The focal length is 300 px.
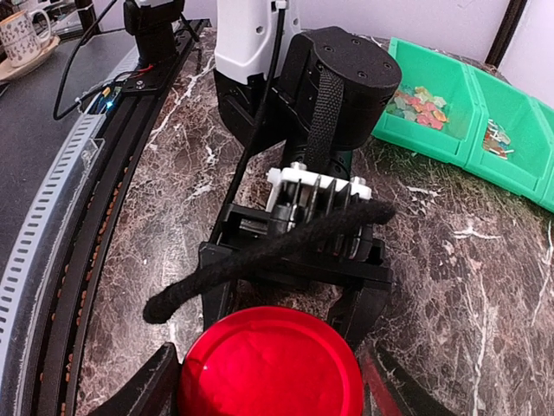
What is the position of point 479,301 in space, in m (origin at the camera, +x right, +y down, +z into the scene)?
(0.201, 0.088, 0.224)

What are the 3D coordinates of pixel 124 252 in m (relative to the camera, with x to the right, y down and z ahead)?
(-0.132, 0.040, 0.247)

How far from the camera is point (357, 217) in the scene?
8.7 centimetres

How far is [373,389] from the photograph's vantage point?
66 mm

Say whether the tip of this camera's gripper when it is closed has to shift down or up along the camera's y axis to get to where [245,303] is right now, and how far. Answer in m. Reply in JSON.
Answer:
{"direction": "down", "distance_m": 0.023}

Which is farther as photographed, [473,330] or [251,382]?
[473,330]

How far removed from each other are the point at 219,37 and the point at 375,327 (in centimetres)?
26.1

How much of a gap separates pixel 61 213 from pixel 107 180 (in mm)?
64

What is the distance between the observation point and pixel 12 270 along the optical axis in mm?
223

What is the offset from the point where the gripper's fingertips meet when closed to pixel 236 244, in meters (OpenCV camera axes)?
(-0.020, -0.030, 0.085)

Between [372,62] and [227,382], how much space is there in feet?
0.573

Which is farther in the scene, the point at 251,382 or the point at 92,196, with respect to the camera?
the point at 92,196

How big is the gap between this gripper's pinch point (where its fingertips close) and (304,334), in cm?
1.9

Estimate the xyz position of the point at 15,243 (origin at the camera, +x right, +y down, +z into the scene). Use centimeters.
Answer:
(-27.8, 3.8, 24.1)

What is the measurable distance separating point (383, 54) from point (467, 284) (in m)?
0.219

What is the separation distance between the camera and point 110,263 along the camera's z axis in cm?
24.1

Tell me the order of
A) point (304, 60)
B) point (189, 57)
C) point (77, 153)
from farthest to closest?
point (189, 57) → point (77, 153) → point (304, 60)

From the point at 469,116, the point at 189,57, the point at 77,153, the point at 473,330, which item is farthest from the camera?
the point at 189,57

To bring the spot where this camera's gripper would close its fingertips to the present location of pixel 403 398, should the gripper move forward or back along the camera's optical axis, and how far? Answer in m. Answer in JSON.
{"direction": "back", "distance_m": 0.035}

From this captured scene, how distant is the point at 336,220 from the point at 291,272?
10.0 cm

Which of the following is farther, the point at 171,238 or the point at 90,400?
the point at 171,238

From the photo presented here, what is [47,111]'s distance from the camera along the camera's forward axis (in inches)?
14.63

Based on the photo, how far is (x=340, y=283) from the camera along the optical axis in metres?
0.168

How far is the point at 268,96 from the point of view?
208 millimetres

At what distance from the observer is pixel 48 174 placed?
29.6 cm

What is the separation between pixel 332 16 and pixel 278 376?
0.686 metres

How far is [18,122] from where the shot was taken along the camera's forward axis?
0.360 metres
